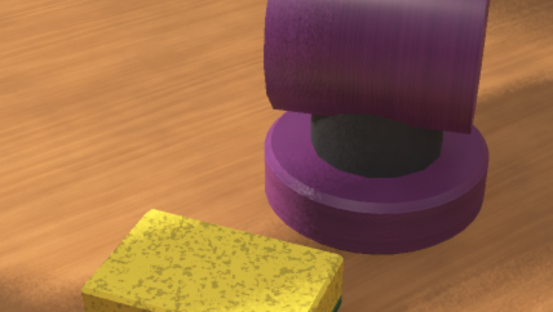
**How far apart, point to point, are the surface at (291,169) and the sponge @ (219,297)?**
~106 mm

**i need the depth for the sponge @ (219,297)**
~487 mm

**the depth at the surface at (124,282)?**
~497 mm

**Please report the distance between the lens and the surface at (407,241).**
~553 mm

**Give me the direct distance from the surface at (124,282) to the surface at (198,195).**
~121 mm

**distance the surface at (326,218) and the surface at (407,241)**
~46 mm

